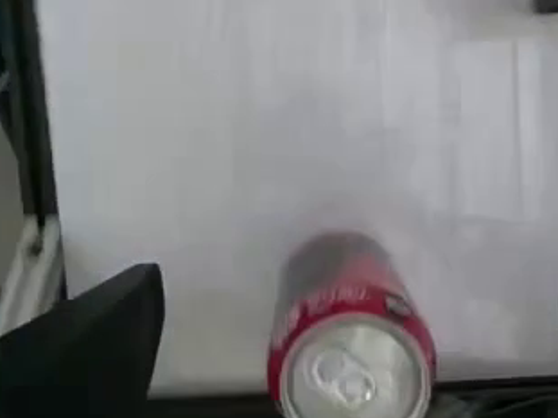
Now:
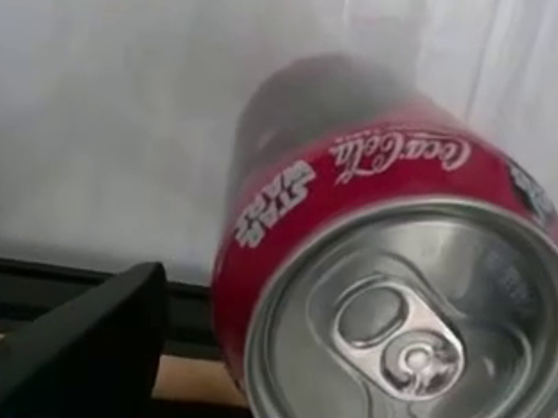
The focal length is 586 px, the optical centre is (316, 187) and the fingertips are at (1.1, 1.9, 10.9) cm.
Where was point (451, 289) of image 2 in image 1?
[361, 353]
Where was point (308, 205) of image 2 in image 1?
[298, 330]
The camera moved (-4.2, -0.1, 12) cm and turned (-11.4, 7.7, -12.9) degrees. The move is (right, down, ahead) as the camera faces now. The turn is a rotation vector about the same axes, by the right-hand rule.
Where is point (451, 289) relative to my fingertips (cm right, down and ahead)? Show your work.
In image 1: (361, 353)
Lens distortion: small
Corrected for the turn = (361, 353) rotated by (11.4, -7.7, 12.9) degrees = (258, 230)
Disparity in x = 258 − 451 = -193 px
Pixels from centre = 258 − 316 = -58 px
Depth = (focal length × move right − pixels from centre × move ahead) ÷ disparity = (586 × (-4.2) − (-58) × 12) ÷ (-193) = (-2461.2 − (-696)) ÷ (-193) = -1765.2 ÷ (-193) = 9.1 cm
Right of the camera = (x − centre x) × depth ÷ focal length = (451 − 316) × 9.1 ÷ 586 = 2.1 cm
Down from the camera = (y − centre y) × depth ÷ focal length = (289 − 187) × 9.1 ÷ 586 = 1.6 cm
Offset = (right, down, depth) − fingertips = (2.1, 1.6, 9.1) − (1.1, 1.9, 10.9) = (1.0, -0.3, -1.8) cm
If I closed now, would that point be between the fingertips? yes
